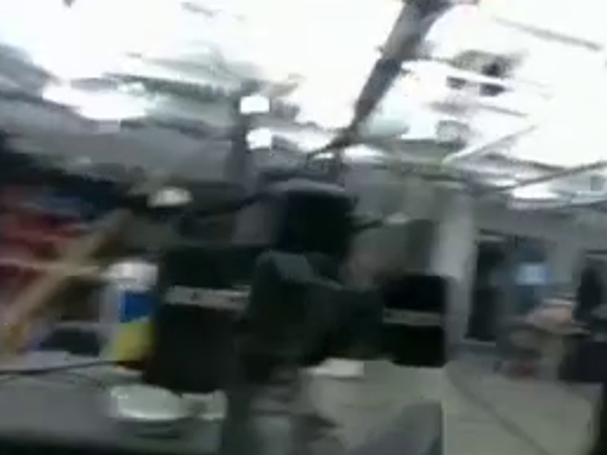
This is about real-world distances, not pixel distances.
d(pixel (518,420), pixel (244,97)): 2633 mm.
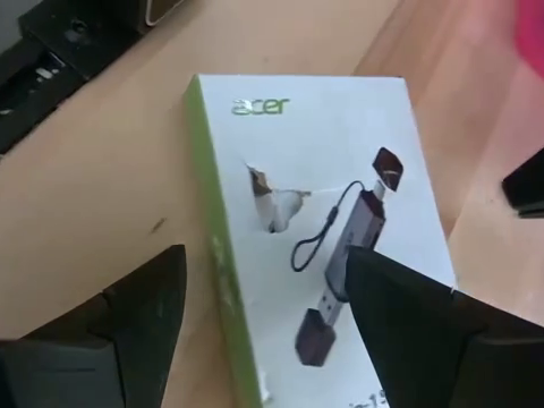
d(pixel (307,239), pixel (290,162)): 23 mm.
